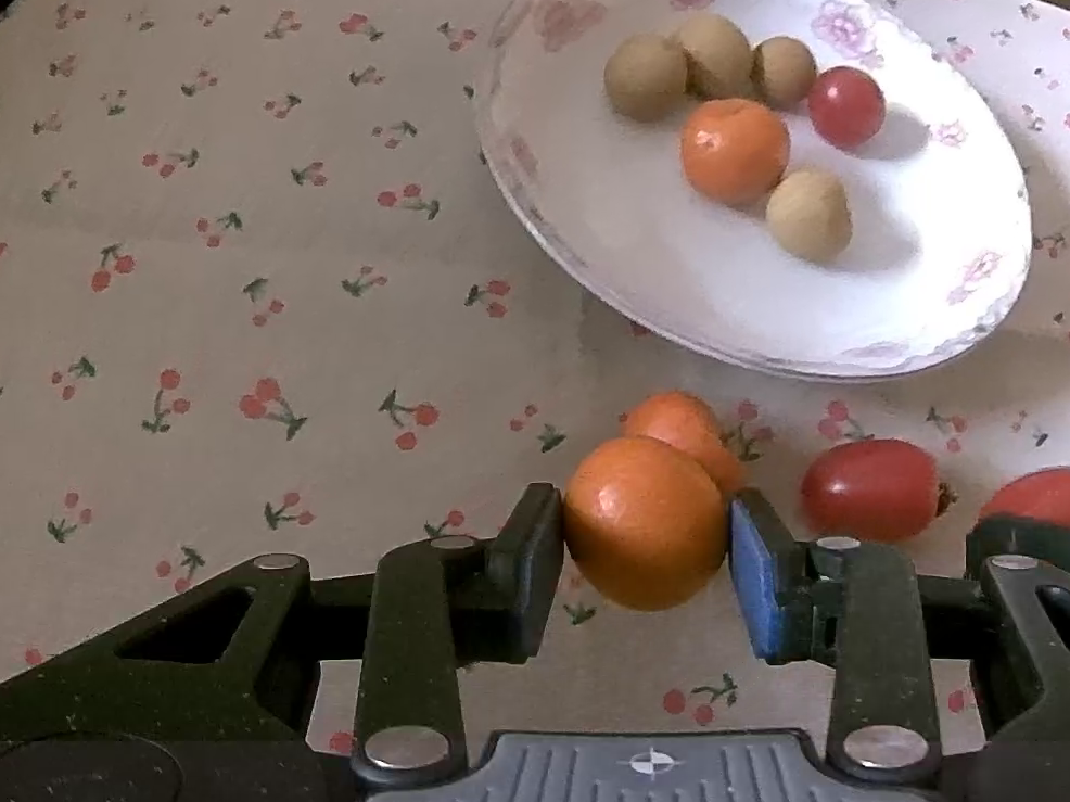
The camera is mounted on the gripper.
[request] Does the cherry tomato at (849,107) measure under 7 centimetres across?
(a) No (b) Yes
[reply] (b)
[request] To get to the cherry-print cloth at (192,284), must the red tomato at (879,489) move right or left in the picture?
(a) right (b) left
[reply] (b)
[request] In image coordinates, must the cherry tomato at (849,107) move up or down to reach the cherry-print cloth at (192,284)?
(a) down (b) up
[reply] (a)
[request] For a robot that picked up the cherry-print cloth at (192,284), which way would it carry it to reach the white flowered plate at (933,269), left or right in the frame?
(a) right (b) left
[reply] (a)
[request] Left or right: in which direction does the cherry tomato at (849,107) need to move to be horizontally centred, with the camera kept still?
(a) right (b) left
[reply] (b)
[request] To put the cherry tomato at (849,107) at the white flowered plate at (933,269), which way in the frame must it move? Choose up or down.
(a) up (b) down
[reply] (b)
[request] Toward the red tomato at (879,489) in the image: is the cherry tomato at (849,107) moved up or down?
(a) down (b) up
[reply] (a)
